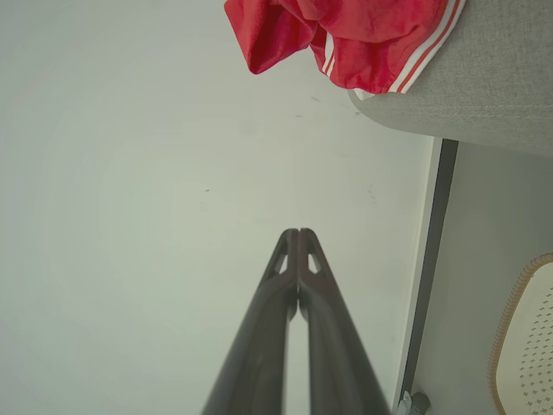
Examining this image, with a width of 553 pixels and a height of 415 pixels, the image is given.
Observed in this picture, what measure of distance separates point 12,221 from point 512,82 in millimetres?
883

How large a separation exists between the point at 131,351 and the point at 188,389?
225 mm

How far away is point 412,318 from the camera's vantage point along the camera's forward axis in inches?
31.57

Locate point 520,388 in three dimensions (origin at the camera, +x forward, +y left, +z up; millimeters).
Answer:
(373, -385, -286)

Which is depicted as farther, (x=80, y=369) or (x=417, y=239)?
(x=80, y=369)

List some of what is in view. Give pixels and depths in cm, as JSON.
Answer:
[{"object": "clothing", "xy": [344, 34], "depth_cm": 20.9}, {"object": "seat", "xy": [545, 75], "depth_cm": 12.4}]

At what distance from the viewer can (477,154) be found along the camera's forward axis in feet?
1.934

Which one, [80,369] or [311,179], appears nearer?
[311,179]

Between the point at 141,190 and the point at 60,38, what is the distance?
0.302 metres

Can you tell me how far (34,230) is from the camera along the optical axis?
67.6 centimetres

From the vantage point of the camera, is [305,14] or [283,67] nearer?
[305,14]

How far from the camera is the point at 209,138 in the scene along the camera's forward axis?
0.627 m

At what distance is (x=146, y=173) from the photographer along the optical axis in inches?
25.60

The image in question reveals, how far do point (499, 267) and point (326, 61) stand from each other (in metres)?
0.564

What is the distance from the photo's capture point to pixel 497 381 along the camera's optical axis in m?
0.384

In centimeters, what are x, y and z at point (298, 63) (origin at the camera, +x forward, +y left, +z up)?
(57.2, -4.5, 28.2)

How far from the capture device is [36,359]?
2.668 feet

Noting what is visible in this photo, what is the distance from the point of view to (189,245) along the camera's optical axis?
0.717 m
